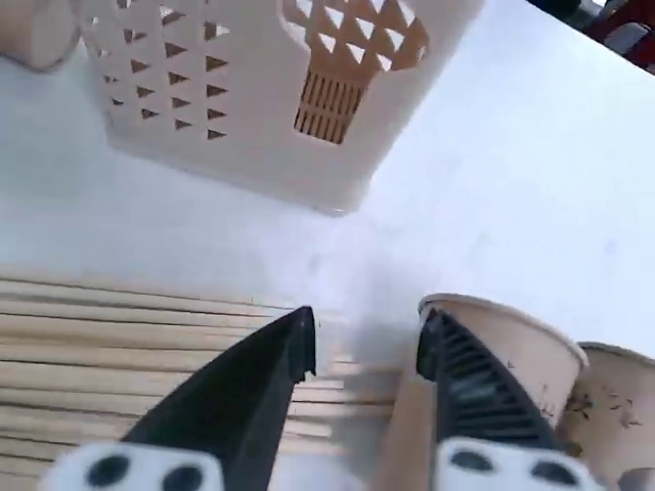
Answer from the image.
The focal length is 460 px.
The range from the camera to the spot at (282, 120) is 20.2 centimeters.
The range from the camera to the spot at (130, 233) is 22.1 centimeters.
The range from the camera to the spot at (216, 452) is 7.9 centimeters.
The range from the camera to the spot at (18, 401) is 18.7 centimeters.
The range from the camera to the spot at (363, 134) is 20.2 centimeters.
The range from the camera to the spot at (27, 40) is 23.7 centimeters.
